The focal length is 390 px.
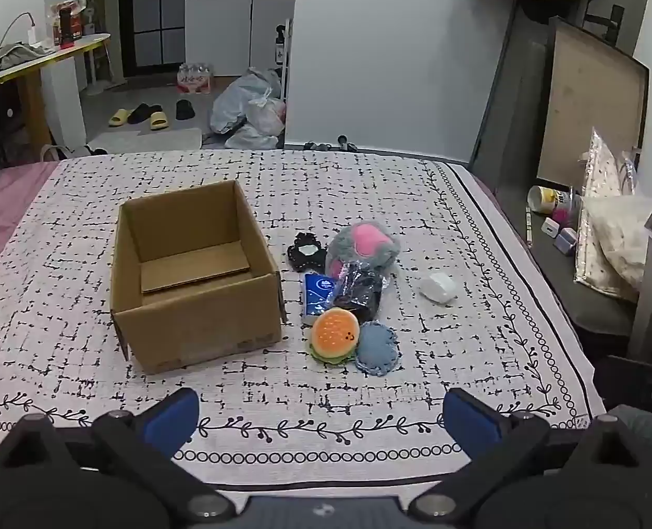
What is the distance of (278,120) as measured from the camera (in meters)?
1.66

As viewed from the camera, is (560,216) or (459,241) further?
(560,216)

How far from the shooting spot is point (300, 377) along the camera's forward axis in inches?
14.70

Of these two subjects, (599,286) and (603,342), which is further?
(599,286)

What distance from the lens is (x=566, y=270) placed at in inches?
23.96

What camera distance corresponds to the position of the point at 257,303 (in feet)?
1.11

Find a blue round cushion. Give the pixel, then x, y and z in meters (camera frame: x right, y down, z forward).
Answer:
[378,349], at (0.056, 0.089, 0.401)

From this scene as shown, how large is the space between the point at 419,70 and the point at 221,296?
5.016 ft

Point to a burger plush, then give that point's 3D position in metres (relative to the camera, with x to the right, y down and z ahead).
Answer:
[334, 337], at (0.008, 0.074, 0.387)

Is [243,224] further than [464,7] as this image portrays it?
No

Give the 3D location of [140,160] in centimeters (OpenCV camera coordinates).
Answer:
(-38.2, -22.3, 72.3)

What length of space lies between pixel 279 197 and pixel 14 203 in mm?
556

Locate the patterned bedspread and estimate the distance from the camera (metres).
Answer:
(380, 202), 0.656 metres

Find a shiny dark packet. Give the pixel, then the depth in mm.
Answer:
[360, 290], 432 mm

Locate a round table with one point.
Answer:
(15, 72)

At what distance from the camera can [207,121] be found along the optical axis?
200.0cm

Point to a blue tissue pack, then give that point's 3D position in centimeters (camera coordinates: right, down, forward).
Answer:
(317, 290), at (-1.0, 3.0, 44.9)

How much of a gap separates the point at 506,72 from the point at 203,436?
1711 mm

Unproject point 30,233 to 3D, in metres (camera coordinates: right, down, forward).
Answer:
(-0.507, -0.067, 0.526)

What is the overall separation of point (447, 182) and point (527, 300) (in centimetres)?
32.7

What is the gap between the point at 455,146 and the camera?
1.73 metres

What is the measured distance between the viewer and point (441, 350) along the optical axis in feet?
1.40

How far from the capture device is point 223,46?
2364mm
